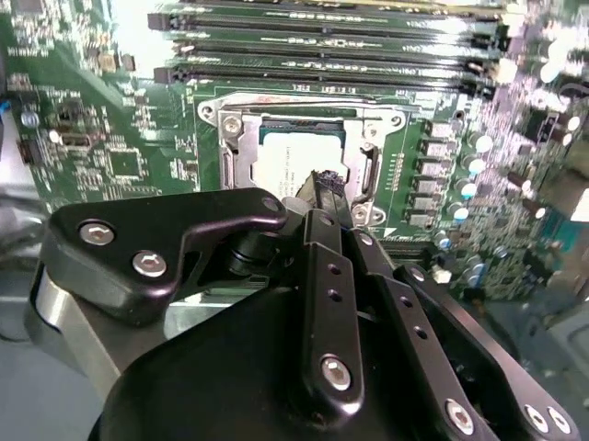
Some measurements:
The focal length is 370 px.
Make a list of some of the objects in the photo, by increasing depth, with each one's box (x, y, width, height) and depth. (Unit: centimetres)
1. black RAM slot: [154, 66, 340, 33], 17.0 cm
2. black RAM slot: [174, 52, 311, 32], 17.1 cm
3. silver cylindrical capacitor: [558, 113, 24, 18], 17.4 cm
4. silver cylindrical capacitor: [550, 127, 22, 19], 17.8 cm
5. silver cylindrical capacitor: [468, 131, 25, 23], 18.2 cm
6. green computer motherboard: [0, 0, 589, 299], 18.6 cm
7. silver cylindrical capacitor: [462, 154, 24, 21], 18.8 cm
8. silver cylindrical capacitor: [455, 178, 23, 21], 19.5 cm
9. silver cylindrical capacitor: [507, 171, 24, 21], 19.5 cm
10. silver cylindrical capacitor: [522, 198, 24, 22], 20.1 cm
11. silver cylindrical capacitor: [447, 202, 21, 20], 20.2 cm
12. silver cylindrical capacitor: [433, 230, 18, 20], 21.3 cm
13. silver cylindrical capacitor: [493, 245, 15, 14], 22.4 cm
14. silver cylindrical capacitor: [467, 254, 18, 21], 22.5 cm
15. silver cylindrical capacitor: [462, 269, 18, 19], 22.6 cm

